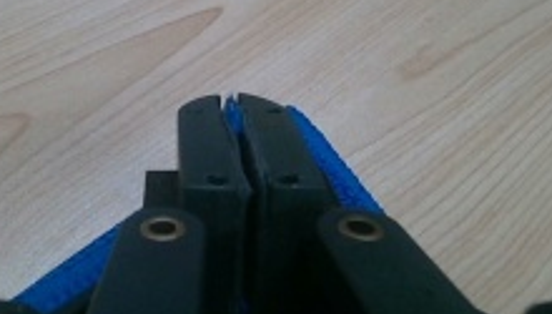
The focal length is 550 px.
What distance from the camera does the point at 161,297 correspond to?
0.199 ft

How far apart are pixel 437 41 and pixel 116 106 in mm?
115

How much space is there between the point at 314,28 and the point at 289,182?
0.362 feet

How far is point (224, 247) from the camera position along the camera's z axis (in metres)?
0.082

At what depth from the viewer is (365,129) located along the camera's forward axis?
0.568ft

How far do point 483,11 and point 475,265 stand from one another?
0.322 ft

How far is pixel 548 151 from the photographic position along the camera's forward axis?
0.192 m

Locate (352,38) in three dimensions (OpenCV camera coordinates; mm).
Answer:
(25, -40, 188)

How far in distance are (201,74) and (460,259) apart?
89 millimetres

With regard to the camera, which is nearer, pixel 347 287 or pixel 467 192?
pixel 347 287

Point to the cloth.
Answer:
(324, 151)

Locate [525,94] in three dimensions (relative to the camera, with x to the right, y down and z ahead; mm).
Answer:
(82, -22, 200)

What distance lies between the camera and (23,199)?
13.1 cm

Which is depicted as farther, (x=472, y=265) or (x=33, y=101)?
(x=472, y=265)

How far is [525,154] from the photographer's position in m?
0.188

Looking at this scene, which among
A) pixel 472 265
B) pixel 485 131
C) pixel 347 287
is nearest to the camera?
pixel 347 287

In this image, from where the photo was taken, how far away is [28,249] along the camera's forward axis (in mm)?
126

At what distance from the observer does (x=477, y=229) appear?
0.171 m
